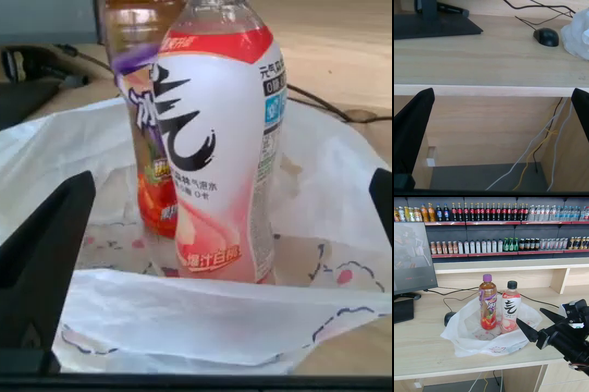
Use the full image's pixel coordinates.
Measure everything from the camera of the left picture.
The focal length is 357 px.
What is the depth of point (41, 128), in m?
0.299
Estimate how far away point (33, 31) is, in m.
0.484
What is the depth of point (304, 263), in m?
0.237
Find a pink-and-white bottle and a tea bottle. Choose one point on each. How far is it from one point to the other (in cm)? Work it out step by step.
Pink-and-white bottle: at (221, 142), depth ≈ 15.7 cm
Tea bottle: at (138, 120), depth ≈ 24.4 cm
Offset in the image plane ≈ 6.1 cm
Depth offset = 24.4 − 15.7 = 8.7 cm
Distance = √(offset in the image plane² + depth offset²) = √(6.1² + 8.7²) = 10.6 cm
